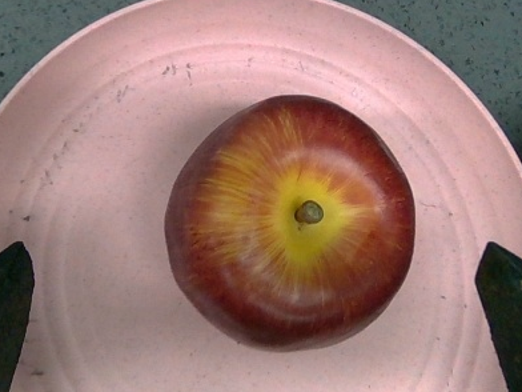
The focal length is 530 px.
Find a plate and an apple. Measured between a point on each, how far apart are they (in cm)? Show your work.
Plate: pixel (129, 387), depth ~ 19.8 cm
Apple: pixel (289, 218), depth ~ 15.1 cm
Offset across the image ~ 8.5 cm
Depth offset = 19.8 - 15.1 = 4.7 cm
Total distance = sqrt(offset across the image**2 + depth offset**2) = sqrt(8.5**2 + 4.7**2) = 9.7 cm
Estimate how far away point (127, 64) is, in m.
0.22
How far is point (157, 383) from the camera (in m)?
0.20
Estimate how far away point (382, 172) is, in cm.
15.5
